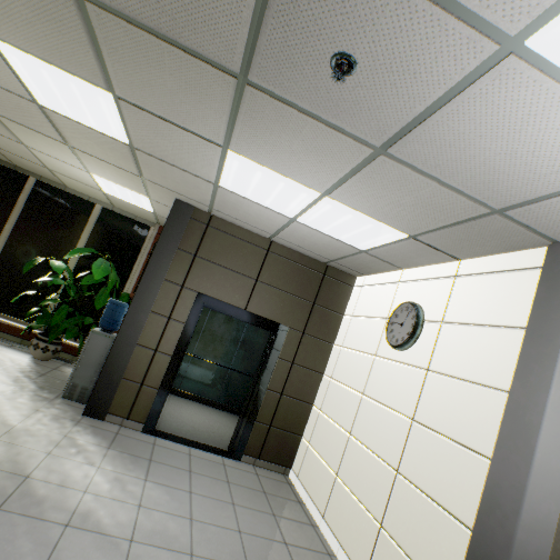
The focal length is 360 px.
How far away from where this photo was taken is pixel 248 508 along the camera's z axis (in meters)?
3.96

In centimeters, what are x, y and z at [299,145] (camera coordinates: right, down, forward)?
(14, -101, 269)

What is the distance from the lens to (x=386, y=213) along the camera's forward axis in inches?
130

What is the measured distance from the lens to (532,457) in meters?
2.30

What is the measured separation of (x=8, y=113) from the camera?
14.2ft

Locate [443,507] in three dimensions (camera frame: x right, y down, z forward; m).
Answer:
(1.27, 1.77, 2.78)

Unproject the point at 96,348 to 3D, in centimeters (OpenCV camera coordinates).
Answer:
(-272, 101, 517)

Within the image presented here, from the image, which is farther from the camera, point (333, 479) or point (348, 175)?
point (333, 479)

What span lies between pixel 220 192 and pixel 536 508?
4003 mm

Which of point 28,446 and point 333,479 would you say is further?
point 333,479

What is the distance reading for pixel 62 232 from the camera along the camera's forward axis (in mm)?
7435

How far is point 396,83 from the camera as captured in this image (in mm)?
1832

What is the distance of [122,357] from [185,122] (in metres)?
3.39

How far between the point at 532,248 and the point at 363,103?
1969 mm

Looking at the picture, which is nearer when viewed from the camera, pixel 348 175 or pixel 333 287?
pixel 348 175

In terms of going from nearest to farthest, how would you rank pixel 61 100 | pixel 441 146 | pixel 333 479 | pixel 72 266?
1. pixel 441 146
2. pixel 61 100
3. pixel 333 479
4. pixel 72 266

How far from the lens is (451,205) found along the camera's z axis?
9.04ft

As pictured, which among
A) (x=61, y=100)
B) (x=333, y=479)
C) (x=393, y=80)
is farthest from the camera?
(x=333, y=479)

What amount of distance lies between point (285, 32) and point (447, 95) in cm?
86

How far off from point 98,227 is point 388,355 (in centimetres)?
655

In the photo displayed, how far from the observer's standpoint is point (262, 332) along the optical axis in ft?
26.4

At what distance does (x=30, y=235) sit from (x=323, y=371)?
656 centimetres

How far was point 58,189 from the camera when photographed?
747 cm
